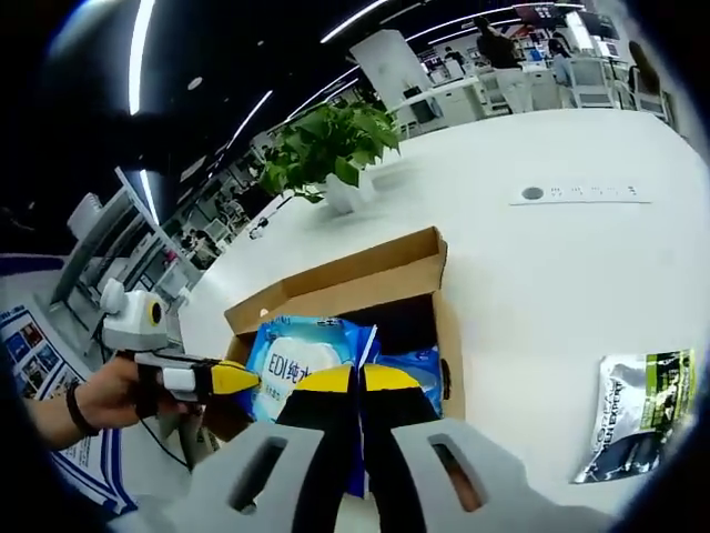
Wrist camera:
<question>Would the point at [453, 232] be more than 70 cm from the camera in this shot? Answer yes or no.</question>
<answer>no</answer>
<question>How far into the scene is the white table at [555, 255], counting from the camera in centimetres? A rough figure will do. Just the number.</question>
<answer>21</answer>
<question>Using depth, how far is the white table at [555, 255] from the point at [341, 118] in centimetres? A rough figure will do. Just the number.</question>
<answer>50</answer>
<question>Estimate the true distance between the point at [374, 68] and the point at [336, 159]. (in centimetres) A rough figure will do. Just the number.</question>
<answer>549</answer>
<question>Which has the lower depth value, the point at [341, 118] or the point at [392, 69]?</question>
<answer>point at [341, 118]</answer>
